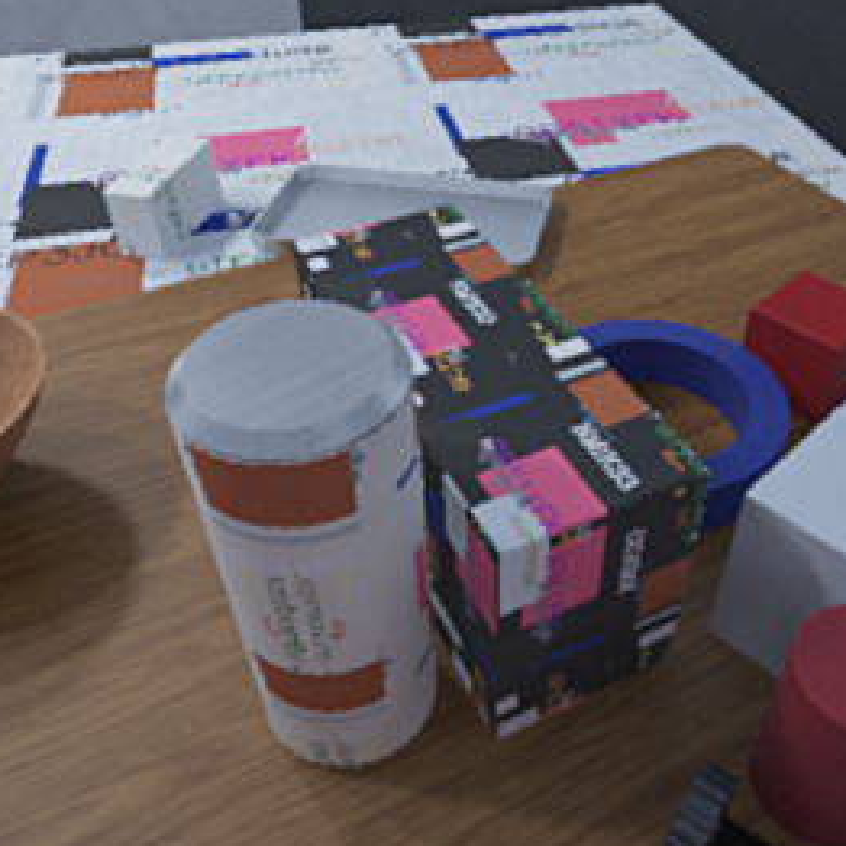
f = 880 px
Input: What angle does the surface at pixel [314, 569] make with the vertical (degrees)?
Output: 0
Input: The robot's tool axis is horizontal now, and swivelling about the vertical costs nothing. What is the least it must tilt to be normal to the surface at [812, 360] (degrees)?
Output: 1
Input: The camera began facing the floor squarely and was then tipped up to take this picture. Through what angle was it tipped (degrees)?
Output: 48
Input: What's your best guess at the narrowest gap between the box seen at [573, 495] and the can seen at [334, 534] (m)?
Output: 0.006
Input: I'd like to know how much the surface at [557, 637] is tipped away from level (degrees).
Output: 90
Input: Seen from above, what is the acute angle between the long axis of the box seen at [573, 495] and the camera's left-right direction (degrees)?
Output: 66
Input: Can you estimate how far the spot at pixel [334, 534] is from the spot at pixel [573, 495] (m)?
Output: 0.064
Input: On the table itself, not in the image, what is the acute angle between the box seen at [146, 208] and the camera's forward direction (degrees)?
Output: 19
